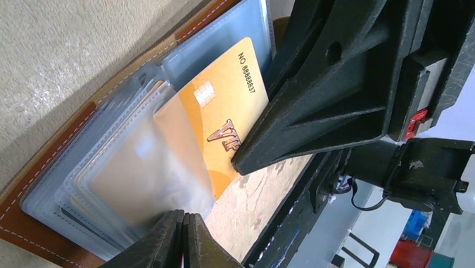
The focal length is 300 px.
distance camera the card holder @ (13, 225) approx. 0.106 metres
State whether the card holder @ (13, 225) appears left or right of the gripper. left
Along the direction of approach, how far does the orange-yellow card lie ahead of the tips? approx. 0.033 metres
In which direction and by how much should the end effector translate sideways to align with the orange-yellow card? 0.019 metres to the right
